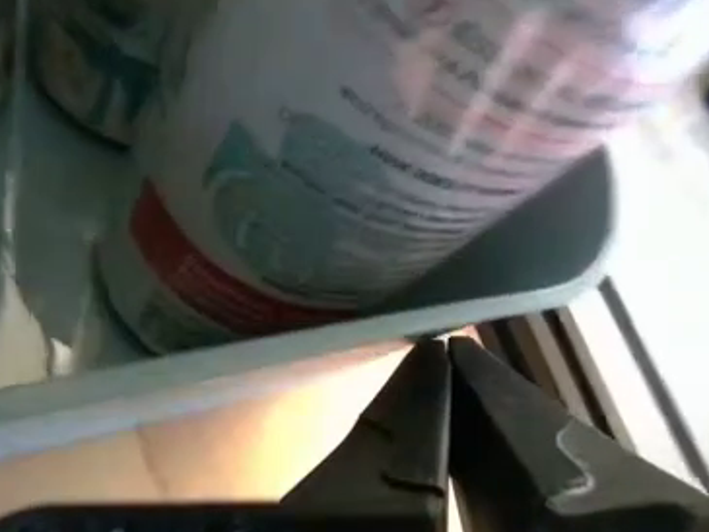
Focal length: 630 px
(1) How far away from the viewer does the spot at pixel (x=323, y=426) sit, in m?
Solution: ~0.15m
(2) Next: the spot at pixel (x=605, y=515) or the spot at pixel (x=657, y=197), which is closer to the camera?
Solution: The spot at pixel (x=605, y=515)
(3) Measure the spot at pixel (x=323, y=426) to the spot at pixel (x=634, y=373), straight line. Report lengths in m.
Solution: ~1.52m
